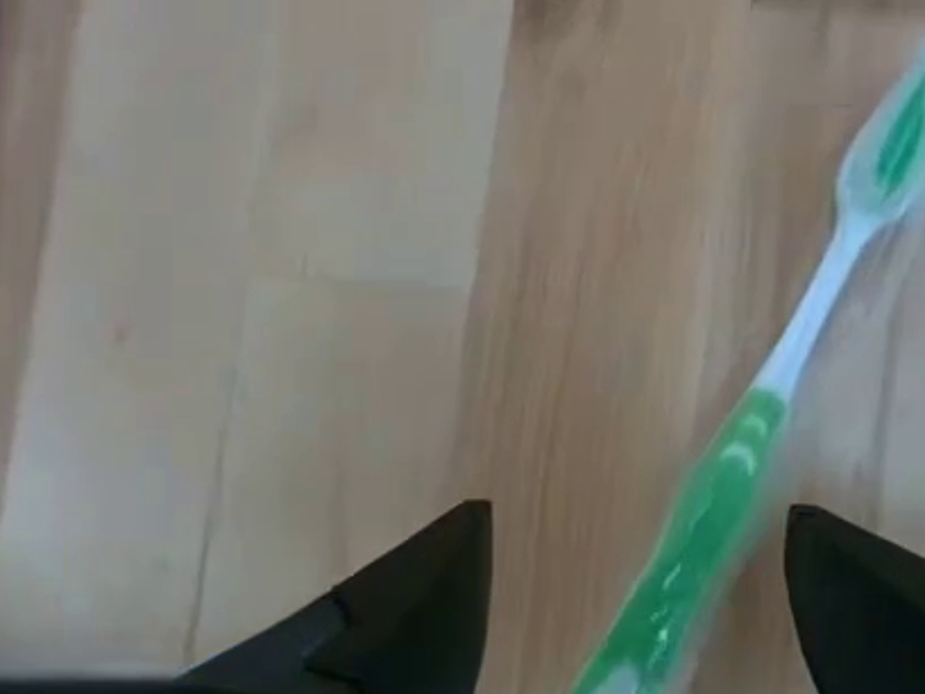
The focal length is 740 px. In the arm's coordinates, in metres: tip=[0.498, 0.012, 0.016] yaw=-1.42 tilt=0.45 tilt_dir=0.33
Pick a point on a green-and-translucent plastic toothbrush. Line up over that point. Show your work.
Green-and-translucent plastic toothbrush: pixel (708, 509)
Spot straight below the gripper: (642, 520)
Error right in the picture ≈ 0.011 m
Error up in the picture ≈ 0.001 m
Picture right, in the arm's axes = (cos(yaw), sin(yaw)) = (cos(-1.42), sin(-1.42)) = (0.150, -0.989)
Picture up, in the arm's axes = (-sin(yaw), cos(yaw)) = (0.989, 0.150)
Move = error right * picture right + error up * picture up = 0.011 * (0.150, -0.989) + 0.001 * (0.989, 0.150) = (0.003, -0.011) m
Goal = tip + move = (0.498, 0.012) + (0.003, -0.011) = (0.501, 0.001) m
Distance to move = sqrt(0.003^2 + (-0.011)^2) = 0.011 m
Lined up already (within 0.02 m)? 0.011 < 0.02, so yes
